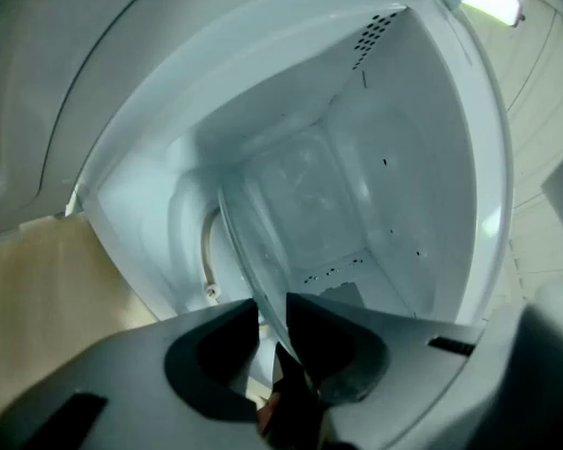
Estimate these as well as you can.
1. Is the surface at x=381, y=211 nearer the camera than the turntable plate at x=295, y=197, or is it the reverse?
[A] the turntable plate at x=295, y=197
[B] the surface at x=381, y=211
[B]
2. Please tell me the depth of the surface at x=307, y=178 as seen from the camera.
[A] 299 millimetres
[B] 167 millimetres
[A]
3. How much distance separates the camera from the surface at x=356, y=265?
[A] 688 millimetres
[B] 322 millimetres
[B]
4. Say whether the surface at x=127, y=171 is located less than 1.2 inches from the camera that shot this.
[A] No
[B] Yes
[A]
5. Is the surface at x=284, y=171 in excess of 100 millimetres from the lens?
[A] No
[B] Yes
[B]
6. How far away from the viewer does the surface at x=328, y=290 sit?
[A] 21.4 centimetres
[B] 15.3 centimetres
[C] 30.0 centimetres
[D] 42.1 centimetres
[C]
